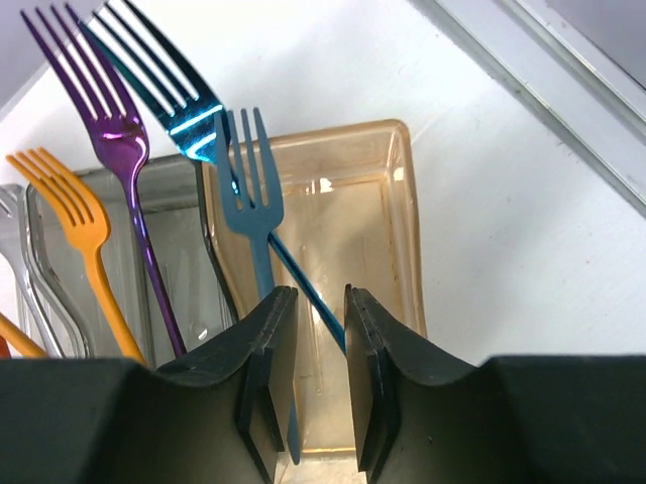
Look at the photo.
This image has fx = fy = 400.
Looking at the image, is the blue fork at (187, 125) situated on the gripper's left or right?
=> Left.
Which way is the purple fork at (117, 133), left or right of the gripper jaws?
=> Left.
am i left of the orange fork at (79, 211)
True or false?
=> False.
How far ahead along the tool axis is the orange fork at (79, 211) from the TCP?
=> 0.040 meters.
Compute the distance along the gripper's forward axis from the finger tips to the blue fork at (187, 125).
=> 0.047 meters.
